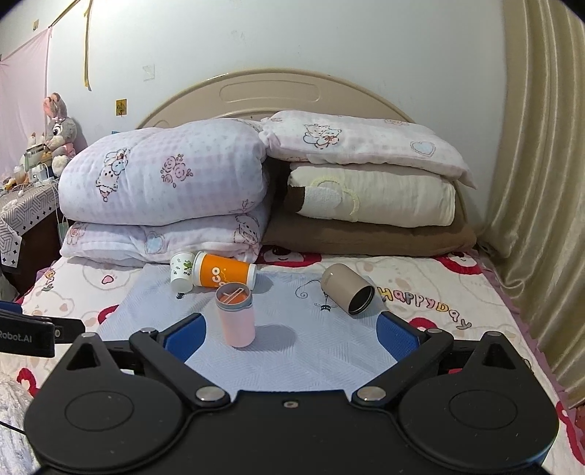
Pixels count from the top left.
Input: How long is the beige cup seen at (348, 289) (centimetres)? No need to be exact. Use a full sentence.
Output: Physically, the beige cup seen at (348, 289) is about 12 centimetres in length.
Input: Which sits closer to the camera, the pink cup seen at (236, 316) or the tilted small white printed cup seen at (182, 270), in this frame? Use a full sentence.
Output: Between the tilted small white printed cup seen at (182, 270) and the pink cup seen at (236, 316), the nearer to the camera turns out to be the pink cup.
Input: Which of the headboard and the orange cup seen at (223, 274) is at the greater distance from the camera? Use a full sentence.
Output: Between the headboard and the orange cup seen at (223, 274), the more distant from the lens is the headboard.
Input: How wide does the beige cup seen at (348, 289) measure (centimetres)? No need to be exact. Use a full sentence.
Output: The physical width of the beige cup seen at (348, 289) comes out to 8 centimetres.
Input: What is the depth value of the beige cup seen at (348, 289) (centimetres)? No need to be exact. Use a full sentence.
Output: Relative to the camera, the beige cup seen at (348, 289) sits at a depth of 53 centimetres.
